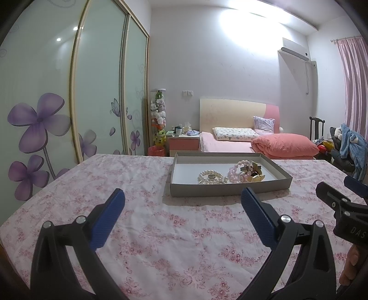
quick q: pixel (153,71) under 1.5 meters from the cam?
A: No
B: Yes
A: No

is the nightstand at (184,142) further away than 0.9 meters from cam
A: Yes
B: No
A: Yes

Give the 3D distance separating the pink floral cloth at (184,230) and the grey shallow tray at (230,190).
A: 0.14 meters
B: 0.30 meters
A: 0.14 meters

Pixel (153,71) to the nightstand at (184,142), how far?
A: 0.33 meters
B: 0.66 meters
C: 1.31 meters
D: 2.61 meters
C: 1.31 meters

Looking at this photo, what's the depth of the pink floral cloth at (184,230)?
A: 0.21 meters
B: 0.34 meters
A: 0.21 meters

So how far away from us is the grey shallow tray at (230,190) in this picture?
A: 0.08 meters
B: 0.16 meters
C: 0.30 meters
C: 0.30 meters

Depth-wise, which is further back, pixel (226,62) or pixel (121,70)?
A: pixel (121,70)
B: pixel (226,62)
B: pixel (226,62)

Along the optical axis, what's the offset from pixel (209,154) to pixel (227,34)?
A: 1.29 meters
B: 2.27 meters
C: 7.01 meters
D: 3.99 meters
A: 1.29 meters

